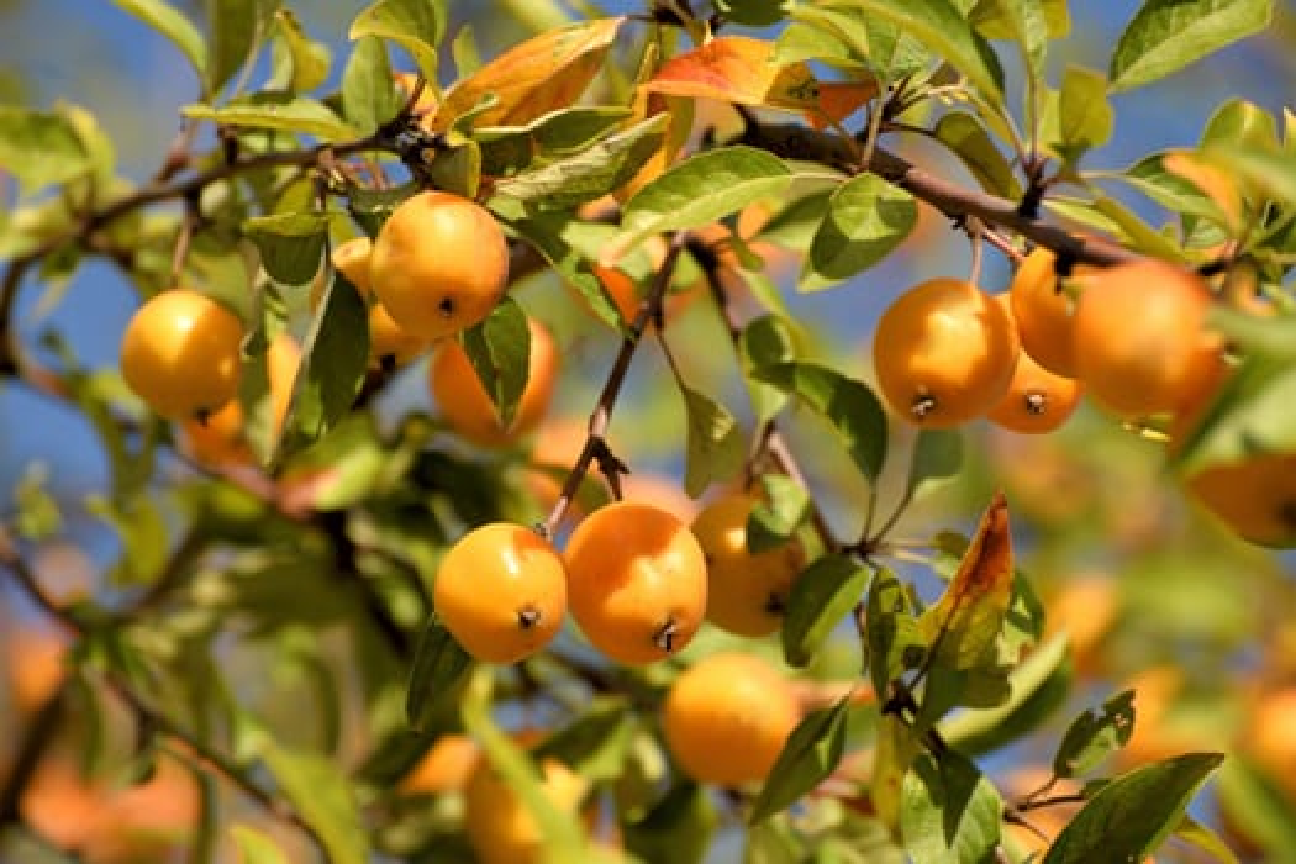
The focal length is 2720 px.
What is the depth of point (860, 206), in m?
0.44
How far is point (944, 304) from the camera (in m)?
0.44
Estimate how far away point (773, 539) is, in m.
0.48
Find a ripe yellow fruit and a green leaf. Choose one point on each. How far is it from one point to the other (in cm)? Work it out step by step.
Ripe yellow fruit: pixel (635, 581), depth: about 42.8 cm
Green leaf: pixel (329, 366), depth: about 46.5 cm
Gap in the image plane: about 6.3 cm
Depth gap = 46.5 - 42.8 = 3.7 cm
Total distance = sqrt(gap in the image plane^2 + depth gap^2) = sqrt(6.3^2 + 3.7^2) = 7.3 cm
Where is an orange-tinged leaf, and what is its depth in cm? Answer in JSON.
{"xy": [756, 80], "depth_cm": 44.7}
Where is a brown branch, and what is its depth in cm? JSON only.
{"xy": [934, 188], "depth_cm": 43.8}
